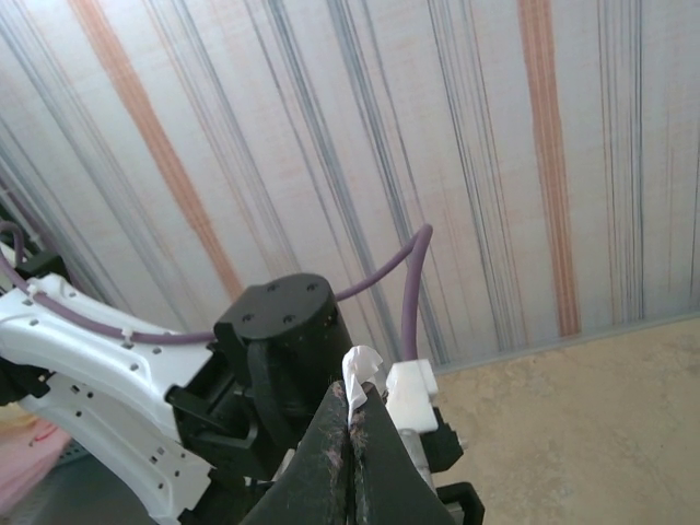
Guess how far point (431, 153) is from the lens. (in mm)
Looks like 607 millimeters.
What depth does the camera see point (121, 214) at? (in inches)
About 26.2 inches from the camera.
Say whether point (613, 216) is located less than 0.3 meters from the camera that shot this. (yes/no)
no
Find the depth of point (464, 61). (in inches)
Estimated at 21.6 inches.
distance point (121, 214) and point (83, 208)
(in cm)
I get 5.9 centimeters.
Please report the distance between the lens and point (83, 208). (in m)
Estimated at 0.662 meters.
